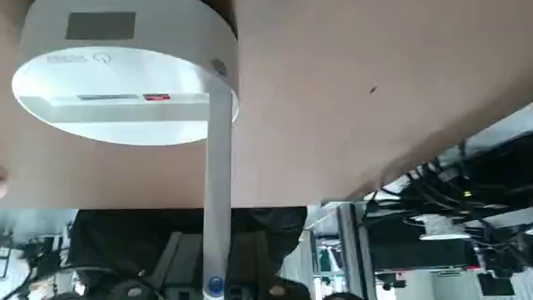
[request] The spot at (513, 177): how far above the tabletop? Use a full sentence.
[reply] The spot at (513, 177) is 0.031 meters above the tabletop.
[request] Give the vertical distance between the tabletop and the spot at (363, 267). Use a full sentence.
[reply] Measured up from the tabletop, the spot at (363, 267) is at 0.115 meters.
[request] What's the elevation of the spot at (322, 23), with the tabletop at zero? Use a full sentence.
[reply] Relative to the tabletop, the height of the spot at (322, 23) is 0.000 meters.
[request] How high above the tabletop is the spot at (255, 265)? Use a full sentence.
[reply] The spot at (255, 265) is 0.126 meters above the tabletop.
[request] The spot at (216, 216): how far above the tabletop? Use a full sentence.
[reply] Relative to the tabletop, the height of the spot at (216, 216) is 0.107 meters.
